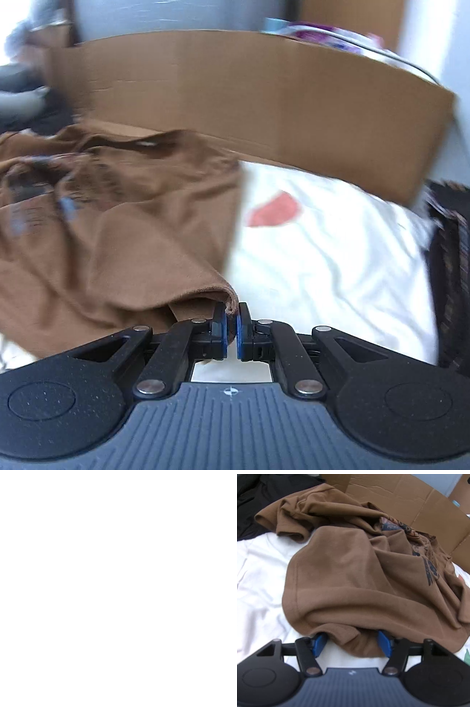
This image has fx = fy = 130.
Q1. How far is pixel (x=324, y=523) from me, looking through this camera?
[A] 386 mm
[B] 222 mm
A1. [B] 222 mm

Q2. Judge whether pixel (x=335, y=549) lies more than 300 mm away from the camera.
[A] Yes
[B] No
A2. [B] No

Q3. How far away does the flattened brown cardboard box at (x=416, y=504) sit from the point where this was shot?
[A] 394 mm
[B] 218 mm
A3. [A] 394 mm

